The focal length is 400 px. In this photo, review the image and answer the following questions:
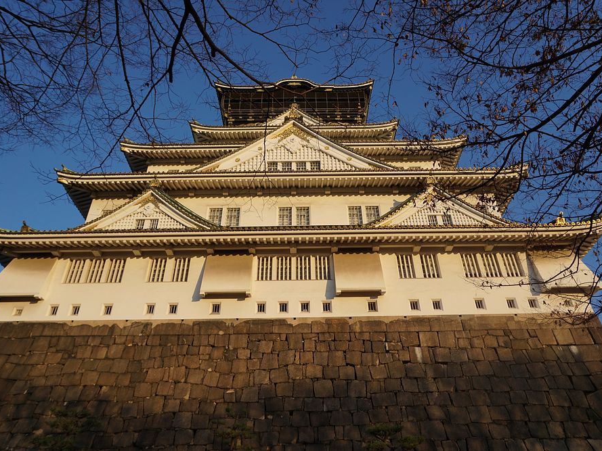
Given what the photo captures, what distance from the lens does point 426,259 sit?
14207mm

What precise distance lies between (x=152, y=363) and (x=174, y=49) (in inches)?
410

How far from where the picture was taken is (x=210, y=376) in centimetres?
1194

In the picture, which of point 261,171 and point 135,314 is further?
point 261,171

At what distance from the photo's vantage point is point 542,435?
34.7 ft

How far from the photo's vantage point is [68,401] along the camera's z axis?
37.8 ft

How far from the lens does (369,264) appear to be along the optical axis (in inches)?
540

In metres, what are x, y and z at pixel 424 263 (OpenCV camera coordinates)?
(4.35, 1.33, 14.13)

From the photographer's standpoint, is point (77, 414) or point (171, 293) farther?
point (171, 293)

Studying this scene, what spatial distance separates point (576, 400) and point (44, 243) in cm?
1719

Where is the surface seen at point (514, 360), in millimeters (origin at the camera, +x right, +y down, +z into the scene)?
(6461, 4097, 12125)

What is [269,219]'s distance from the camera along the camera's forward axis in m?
16.3

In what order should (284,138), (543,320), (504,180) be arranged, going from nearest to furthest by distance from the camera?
(543,320) → (504,180) → (284,138)

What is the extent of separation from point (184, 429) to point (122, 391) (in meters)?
2.36

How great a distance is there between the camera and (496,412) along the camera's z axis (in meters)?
11.0

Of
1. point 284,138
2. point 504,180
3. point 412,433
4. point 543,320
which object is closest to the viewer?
point 412,433

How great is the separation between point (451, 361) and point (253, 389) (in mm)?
5971

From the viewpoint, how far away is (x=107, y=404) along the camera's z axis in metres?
11.5

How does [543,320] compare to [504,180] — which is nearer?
[543,320]

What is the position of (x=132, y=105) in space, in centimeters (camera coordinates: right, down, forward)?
(-209, -149, 498)

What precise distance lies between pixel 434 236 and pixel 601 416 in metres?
6.62

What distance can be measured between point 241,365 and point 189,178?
8219 mm

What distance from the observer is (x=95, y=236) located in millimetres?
13659
